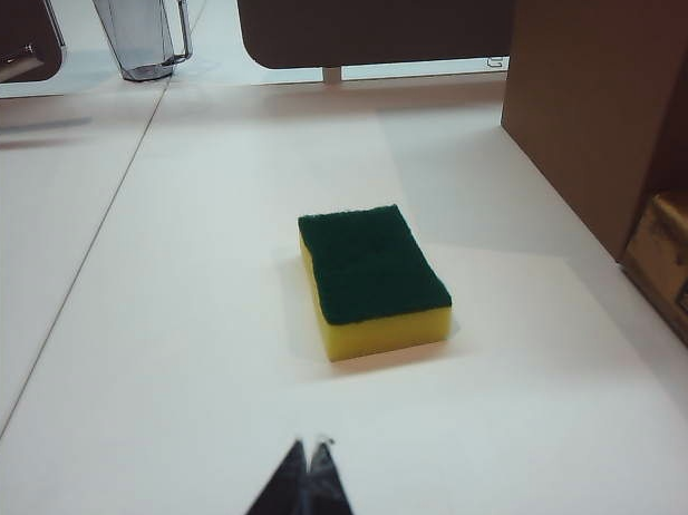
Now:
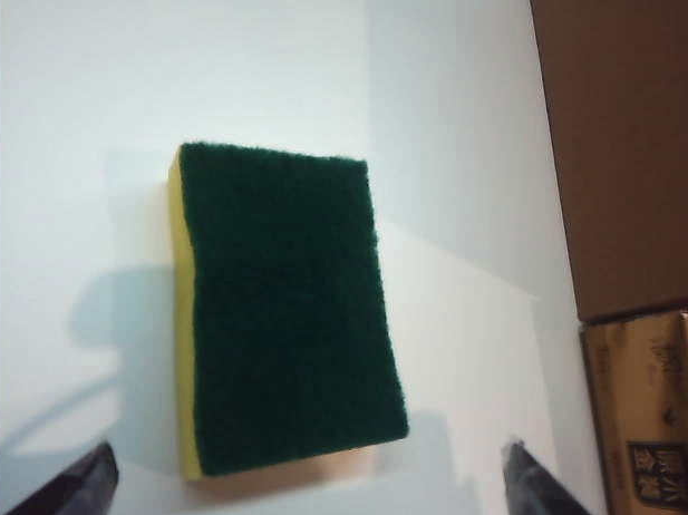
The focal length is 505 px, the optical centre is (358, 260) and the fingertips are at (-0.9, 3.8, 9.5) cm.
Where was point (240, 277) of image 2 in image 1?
[334, 256]
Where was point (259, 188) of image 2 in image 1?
[338, 225]
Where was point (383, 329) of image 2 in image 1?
[423, 262]
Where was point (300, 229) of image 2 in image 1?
[363, 234]
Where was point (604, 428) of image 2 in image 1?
[660, 308]
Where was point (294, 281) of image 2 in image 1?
[364, 253]
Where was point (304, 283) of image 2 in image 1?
[371, 254]
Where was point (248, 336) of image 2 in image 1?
[343, 275]
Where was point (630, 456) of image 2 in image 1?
[681, 307]
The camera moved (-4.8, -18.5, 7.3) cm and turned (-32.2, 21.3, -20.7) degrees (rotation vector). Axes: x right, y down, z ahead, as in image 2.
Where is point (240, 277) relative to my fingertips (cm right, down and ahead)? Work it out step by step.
Same point in image 1: (334, 256)
Lens distortion: small
With the camera's turn undone = (334, 256) rotated by (32.2, -21.3, 20.7) degrees = (173, -132)
Shift in y = -132 - 277 = -409 px
Pixels from centre = -132 - 260 = -392 px
Depth = (focal length · move down - pixels from centre · move ahead) / shift = (505 · (-18.5) - (-392) · 7.3) / (-409) = (-9342.5 - (-2861.6)) / (-409) = -6480.9 / (-409) = 15.8 cm
Right of the camera = (x - centre x) · depth / focal length = (240 - 358) · 15.8 / 505 = -3.7 cm
Down from the camera = (y - centre y) · depth / focal length = (277 - 260) · 15.8 / 505 = 0.5 cm
From the fingertips = (right, down, depth) - fingertips = (-3.7, 0.5, 15.8) - (-0.9, 3.8, 9.5) = (-2.8, -3.3, 6.3) cm
Between the fingers? no
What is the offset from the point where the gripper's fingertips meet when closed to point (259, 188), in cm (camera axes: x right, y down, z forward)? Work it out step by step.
Same point in image 1: (338, 225)
Lens distortion: small
With the camera's turn undone = (338, 225) rotated by (32.2, -21.3, 20.7) degrees = (190, -177)
Shift in y = -177 - 188 = -365 px
Pixels from centre = -177 - 260 = -437 px
Depth = (focal length · move down - pixels from centre · move ahead) / shift = (505 · (-18.5) - (-437) · 7.3) / (-365) = (-9342.5 - (-3190.1)) / (-365) = -6152.4 / (-365) = 16.9 cm
Right of the camera = (x - centre x) · depth / focal length = (259 - 358) · 16.9 / 505 = -3.3 cm
Down from the camera = (y - centre y) · depth / focal length = (188 - 260) · 16.9 / 505 = -2.4 cm
From the fingertips = (right, down, depth) - fingertips = (-3.3, -2.4, 16.9) - (-0.9, 3.8, 9.5) = (-2.4, -6.2, 7.4) cm
Between the fingers? no
